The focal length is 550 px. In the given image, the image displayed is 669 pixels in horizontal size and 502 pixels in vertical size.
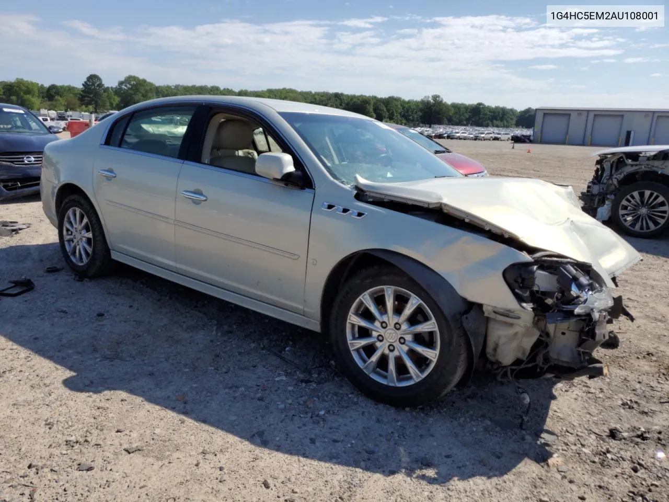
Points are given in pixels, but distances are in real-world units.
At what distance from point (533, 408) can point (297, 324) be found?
1.60 meters

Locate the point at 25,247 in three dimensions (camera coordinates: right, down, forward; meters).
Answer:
(-3.64, -0.04, 6.47)

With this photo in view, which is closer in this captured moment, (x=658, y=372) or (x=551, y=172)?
(x=658, y=372)

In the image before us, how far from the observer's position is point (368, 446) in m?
2.97

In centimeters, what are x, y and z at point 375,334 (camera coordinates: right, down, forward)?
(25, 51, 339)

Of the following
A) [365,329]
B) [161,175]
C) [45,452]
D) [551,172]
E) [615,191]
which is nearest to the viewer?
[45,452]

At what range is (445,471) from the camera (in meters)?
2.80

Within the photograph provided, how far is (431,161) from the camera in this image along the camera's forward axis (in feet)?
15.1

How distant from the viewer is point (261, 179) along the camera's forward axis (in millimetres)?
3861

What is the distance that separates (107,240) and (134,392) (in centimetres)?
213

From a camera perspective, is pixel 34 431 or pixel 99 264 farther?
pixel 99 264

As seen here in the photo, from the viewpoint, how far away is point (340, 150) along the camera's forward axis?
13.2 ft

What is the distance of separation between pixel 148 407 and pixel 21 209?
687 cm

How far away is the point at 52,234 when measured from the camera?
717 cm

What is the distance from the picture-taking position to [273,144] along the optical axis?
4469mm

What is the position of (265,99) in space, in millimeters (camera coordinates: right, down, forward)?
(-559, -1232, 4480)

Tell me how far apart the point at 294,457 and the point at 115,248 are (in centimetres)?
301

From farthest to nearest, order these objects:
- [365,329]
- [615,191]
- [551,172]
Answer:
1. [551,172]
2. [615,191]
3. [365,329]

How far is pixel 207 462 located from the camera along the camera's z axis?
9.14ft

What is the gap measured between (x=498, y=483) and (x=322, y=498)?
0.88m

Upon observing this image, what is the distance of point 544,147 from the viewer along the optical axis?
2189 inches

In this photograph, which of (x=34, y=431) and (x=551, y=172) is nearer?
(x=34, y=431)

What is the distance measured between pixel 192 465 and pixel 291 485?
524mm
